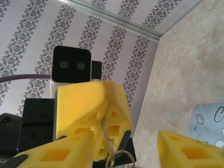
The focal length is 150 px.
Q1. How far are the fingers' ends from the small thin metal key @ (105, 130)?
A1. 1.4 centimeters

